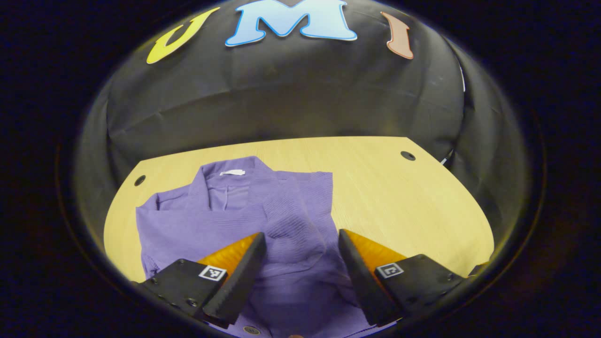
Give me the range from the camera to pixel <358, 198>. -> around 24.1 centimeters
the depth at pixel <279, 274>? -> around 13.1 centimeters
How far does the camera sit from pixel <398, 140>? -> around 46.6 centimeters
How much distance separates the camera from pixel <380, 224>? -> around 19.4 centimeters
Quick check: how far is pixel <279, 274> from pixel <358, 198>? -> around 18.4 centimeters
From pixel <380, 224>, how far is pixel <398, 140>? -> around 43.5 centimeters
